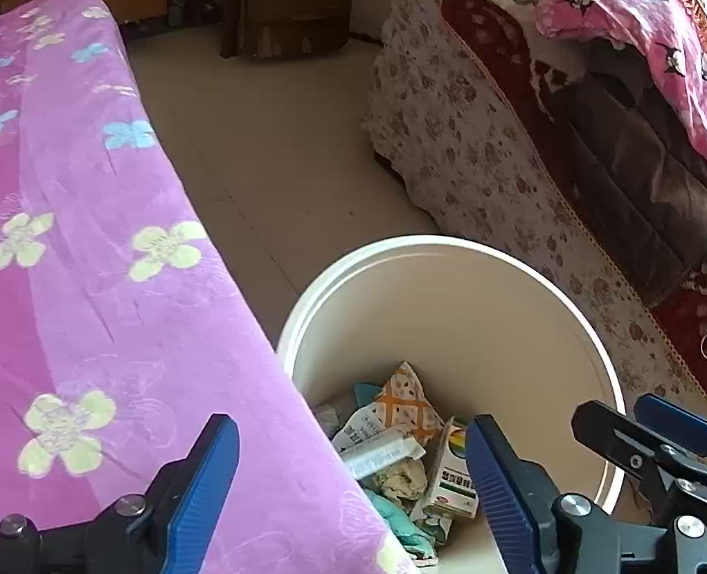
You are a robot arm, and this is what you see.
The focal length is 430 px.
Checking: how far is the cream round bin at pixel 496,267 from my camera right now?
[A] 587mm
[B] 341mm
B
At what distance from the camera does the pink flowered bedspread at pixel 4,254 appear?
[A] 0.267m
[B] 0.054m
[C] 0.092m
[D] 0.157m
D
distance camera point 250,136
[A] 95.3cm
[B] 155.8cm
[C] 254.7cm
A
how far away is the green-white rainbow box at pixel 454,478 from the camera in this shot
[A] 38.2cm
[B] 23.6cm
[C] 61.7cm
A
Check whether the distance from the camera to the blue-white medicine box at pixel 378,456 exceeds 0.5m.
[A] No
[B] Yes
A
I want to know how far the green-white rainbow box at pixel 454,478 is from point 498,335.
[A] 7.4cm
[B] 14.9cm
B
